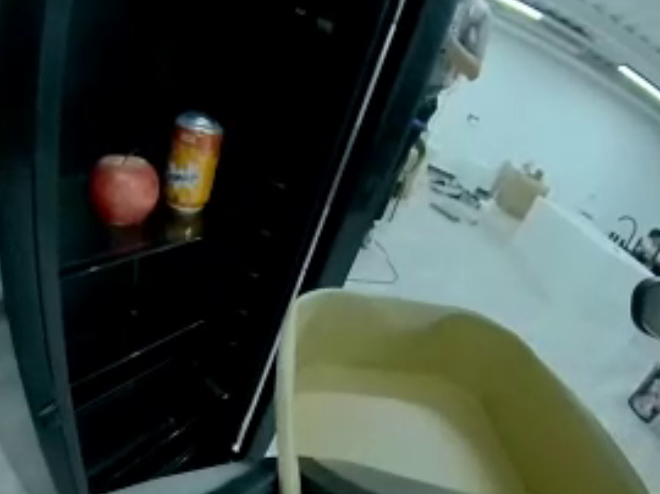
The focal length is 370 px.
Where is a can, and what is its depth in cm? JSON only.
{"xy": [196, 162], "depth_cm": 43.4}
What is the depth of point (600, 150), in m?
4.180
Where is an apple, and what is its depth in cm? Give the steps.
Position in the image: (123, 189)
Edge pixels: (91, 191), (160, 191)
Size in the image = 160 − 91 = 69 px
Real size ≈ 7.3 cm
Depth = focal length × real size / size in the image = 370 × 7.3 / 69 = 39.1 cm
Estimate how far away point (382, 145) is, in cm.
40.2
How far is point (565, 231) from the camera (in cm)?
267.1
